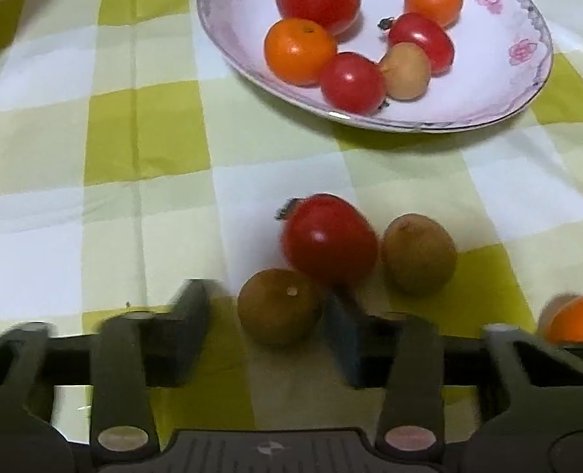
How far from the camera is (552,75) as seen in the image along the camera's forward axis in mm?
248

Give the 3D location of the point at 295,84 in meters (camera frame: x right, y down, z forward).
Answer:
(0.002, -0.069, 0.215)

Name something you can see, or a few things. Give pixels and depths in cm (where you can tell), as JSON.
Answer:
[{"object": "flowered plate", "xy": [505, 94]}, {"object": "brown fruit", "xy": [279, 306], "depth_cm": 15.3}, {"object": "red tomato", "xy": [329, 241], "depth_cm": 16.2}]

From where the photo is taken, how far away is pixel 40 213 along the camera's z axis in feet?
0.60

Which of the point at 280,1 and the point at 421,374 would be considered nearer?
the point at 421,374

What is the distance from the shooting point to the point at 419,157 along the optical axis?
8.37 inches

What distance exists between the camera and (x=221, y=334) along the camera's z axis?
16.7 cm

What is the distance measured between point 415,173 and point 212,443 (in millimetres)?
170

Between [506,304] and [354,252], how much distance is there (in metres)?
0.07

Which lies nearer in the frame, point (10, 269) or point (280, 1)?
point (10, 269)

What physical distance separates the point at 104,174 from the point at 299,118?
0.09 meters

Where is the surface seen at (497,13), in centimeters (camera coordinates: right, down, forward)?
(12.2, -12.6, 24.3)

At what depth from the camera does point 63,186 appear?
0.630ft

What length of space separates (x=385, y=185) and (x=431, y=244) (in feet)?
0.15

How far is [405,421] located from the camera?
0.07 metres

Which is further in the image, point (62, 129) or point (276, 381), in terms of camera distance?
point (62, 129)

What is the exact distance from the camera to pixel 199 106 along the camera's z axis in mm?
220

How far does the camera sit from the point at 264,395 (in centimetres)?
15.8
